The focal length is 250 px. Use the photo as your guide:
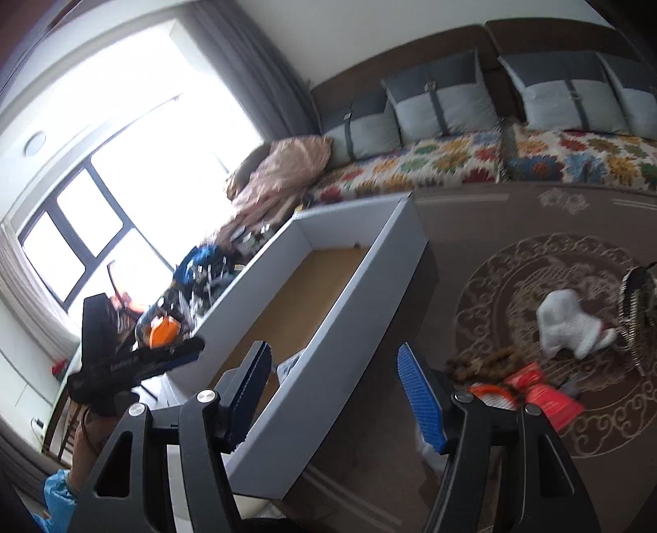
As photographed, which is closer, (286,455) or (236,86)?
(286,455)

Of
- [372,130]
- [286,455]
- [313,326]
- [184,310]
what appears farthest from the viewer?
[372,130]

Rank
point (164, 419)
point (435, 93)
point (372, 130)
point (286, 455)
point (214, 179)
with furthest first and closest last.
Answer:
point (214, 179) > point (372, 130) > point (435, 93) > point (286, 455) > point (164, 419)

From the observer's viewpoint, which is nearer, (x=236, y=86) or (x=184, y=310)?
(x=184, y=310)

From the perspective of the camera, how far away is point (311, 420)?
9.99 inches

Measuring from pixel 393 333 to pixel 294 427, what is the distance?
0.19 metres

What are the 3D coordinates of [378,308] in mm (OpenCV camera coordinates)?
(61, 37, 332)

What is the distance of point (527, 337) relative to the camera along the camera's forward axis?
0.23 meters

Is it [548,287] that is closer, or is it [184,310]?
[548,287]

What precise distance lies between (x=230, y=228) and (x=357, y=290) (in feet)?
3.35

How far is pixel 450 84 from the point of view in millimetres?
829

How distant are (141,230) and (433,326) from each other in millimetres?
3117

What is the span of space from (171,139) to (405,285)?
10.793 ft

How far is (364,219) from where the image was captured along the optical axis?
18.74 inches

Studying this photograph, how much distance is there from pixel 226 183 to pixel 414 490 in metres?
1.77

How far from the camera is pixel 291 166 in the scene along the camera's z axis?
131.2cm

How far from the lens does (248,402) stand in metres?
0.08

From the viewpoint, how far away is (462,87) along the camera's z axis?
2.635 feet

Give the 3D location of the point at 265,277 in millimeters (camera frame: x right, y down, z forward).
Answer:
(-150, -9, 548)

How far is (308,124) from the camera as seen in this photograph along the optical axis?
63.47 inches

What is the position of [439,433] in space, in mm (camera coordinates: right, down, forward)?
(33, 47, 63)

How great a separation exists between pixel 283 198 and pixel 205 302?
68.8 cm

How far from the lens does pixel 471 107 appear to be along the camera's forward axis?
837mm
